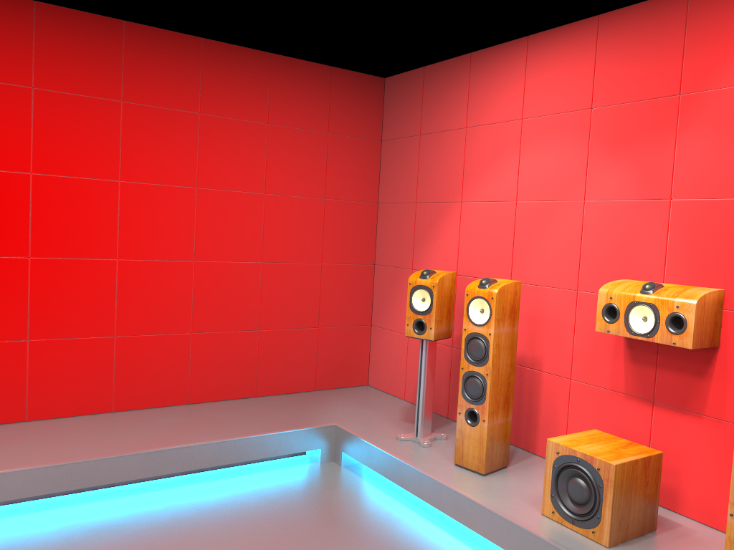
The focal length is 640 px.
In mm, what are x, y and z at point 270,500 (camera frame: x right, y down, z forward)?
(-533, 1251, 3517)

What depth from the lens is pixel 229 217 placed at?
14.6 ft

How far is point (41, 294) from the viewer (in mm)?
3848

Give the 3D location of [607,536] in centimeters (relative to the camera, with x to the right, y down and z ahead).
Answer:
(100, 109, 265)

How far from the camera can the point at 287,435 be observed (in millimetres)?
3955

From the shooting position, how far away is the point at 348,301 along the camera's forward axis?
5.08 m

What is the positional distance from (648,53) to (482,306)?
152 cm

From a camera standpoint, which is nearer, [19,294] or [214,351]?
[19,294]

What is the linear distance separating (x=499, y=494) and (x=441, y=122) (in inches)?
101

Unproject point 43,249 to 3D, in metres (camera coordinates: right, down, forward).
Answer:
(-1.95, -0.15, 3.83)

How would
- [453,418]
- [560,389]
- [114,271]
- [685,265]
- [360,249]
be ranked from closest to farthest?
[685,265]
[560,389]
[114,271]
[453,418]
[360,249]

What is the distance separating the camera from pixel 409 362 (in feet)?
15.7

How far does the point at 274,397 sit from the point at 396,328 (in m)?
1.06

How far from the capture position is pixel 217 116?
436 cm

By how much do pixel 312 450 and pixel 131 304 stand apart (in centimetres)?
153

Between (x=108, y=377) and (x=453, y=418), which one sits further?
(x=453, y=418)

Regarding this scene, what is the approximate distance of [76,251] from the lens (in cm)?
393

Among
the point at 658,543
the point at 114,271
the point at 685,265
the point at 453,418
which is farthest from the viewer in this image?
the point at 453,418

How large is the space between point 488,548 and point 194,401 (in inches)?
89.8

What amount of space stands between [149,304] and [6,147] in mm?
1254

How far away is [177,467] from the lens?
141 inches

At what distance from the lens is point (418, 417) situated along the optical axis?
153 inches

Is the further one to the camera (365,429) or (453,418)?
(453,418)
